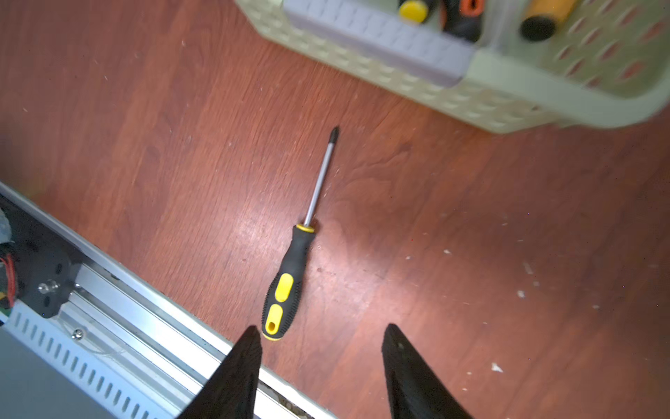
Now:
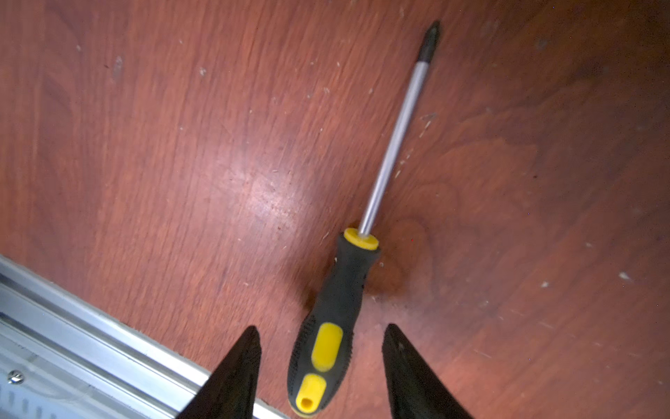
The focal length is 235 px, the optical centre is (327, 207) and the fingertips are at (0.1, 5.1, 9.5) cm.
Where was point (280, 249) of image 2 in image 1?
[263, 238]
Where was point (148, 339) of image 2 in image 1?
[174, 304]
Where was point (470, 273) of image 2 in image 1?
[367, 251]
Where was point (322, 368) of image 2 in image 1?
[280, 300]
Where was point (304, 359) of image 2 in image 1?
[271, 296]
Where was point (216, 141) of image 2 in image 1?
[233, 177]
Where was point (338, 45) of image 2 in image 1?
[294, 135]
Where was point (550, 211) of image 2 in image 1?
[402, 215]
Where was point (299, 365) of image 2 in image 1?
[268, 301]
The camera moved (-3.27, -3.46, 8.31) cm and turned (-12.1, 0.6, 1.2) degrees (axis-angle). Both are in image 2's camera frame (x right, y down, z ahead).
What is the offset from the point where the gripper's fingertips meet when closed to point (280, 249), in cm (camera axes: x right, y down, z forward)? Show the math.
In image 1: (263, 238)
Lens distortion: small
Without the rotation = (263, 238) rotated by (12.1, -0.6, -1.2) degrees = (261, 190)
Parallax in y = 190 - 249 = -59 px
Pixels from centre = 190 - 207 = -17 px
Depth = (focal length · move down - pixels from centre · move ahead) / parallax = (235 · (-3.46) - (-17) · 8.31) / (-59) = (-813.1 - (-141.27)) / (-59) = -671.83 / (-59) = 11.4 cm
Right of the camera = (x - centre x) · depth / focal length = (280 - 327) · 11.4 / 235 = -2.3 cm
Down from the camera = (y - centre y) · depth / focal length = (249 - 207) · 11.4 / 235 = 2.0 cm
From the fingertips = (right, down, depth) - fingertips = (-2.3, 2.0, 11.4) - (0.1, 5.1, 9.5) = (-2.4, -3.1, 1.9) cm
Between the fingers? no
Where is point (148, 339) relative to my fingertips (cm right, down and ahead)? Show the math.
In image 1: (174, 304)
Lens distortion: small
Without the rotation = (174, 304) rotated by (12.1, -0.6, -1.2) degrees = (182, 253)
Parallax in y = 253 - 339 = -86 px
Pixels from centre = 253 - 207 = 46 px
Depth = (focal length · move down - pixels from centre · move ahead) / parallax = (235 · (-3.46) - 46 · 8.31) / (-86) = (-813.1 - 382.26) / (-86) = -1195.36 / (-86) = 13.9 cm
Right of the camera ≈ -10.6 cm
Down from the camera ≈ 7.3 cm
From the fingertips = (right, down, depth) - fingertips = (-10.6, 7.3, 13.9) - (0.1, 5.1, 9.5) = (-10.7, 2.2, 4.4) cm
Between the fingers? no
